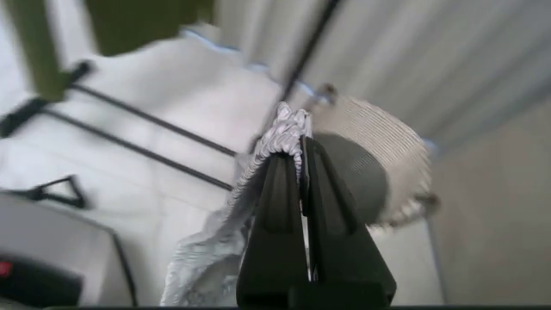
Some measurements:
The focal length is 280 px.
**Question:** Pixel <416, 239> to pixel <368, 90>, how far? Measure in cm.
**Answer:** ~70.8 cm

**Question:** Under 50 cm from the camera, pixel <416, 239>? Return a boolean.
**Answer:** False

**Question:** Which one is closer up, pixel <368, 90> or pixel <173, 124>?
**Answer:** The closer one is pixel <173, 124>.

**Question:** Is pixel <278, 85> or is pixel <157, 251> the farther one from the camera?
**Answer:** Probably pixel <278, 85>.

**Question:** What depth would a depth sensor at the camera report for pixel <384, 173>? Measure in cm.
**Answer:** About 87.9 cm.

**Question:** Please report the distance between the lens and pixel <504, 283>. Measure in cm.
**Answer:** 90.1 cm or so.

